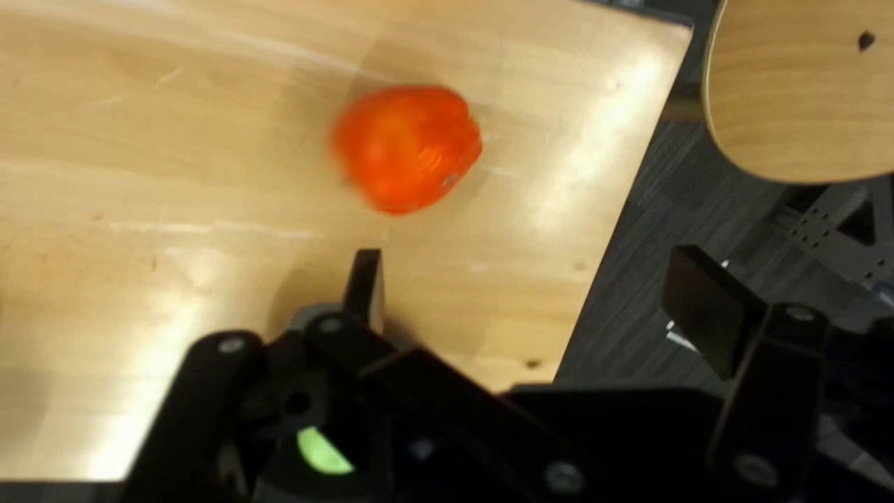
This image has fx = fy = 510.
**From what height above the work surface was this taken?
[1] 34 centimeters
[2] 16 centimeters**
1

